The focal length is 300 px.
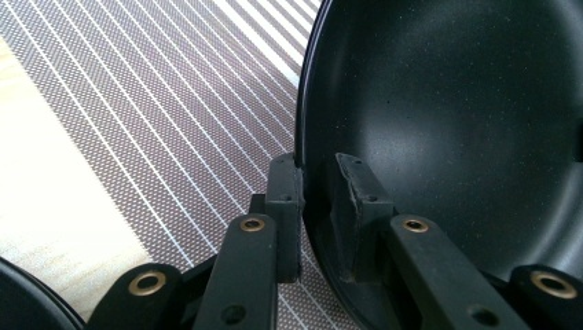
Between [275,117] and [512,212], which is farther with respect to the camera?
[275,117]

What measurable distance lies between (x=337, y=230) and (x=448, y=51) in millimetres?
110

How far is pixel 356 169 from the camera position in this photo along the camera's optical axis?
0.310ft

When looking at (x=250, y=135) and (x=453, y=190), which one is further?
(x=250, y=135)

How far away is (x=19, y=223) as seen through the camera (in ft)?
0.424

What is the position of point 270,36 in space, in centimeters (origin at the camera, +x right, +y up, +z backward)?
(-1.8, 11.4, -26.4)

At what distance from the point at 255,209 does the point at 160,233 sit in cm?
8.7

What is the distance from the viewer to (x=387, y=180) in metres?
0.147

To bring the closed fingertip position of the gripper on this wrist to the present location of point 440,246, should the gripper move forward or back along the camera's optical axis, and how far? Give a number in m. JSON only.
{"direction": "back", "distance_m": 0.049}

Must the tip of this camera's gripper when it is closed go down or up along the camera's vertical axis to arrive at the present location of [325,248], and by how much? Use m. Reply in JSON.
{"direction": "down", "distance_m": 0.022}

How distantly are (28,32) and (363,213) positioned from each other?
229 mm

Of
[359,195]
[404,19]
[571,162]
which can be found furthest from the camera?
[571,162]

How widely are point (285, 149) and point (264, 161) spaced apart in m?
0.020

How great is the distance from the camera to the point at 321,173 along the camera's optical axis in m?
0.116

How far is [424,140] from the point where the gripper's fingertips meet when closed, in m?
0.074

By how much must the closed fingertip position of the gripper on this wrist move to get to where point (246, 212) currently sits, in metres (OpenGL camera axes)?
(-0.035, -0.020, -0.056)

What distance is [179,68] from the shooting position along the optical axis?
0.685 feet

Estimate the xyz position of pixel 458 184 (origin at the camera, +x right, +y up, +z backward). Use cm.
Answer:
(9.2, -1.1, -16.1)

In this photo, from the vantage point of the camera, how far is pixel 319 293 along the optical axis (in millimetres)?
158

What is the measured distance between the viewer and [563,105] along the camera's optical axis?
0.549 feet

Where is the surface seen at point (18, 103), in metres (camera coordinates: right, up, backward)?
(-0.144, 0.032, -0.157)

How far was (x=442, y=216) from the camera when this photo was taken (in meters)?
0.158

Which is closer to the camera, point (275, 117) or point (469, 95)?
point (469, 95)

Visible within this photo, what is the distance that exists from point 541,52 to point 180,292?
205 millimetres

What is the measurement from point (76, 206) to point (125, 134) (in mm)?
48

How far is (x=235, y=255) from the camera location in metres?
0.061

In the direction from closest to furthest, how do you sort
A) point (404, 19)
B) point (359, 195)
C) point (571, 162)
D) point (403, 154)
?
point (359, 195) < point (404, 19) < point (403, 154) < point (571, 162)
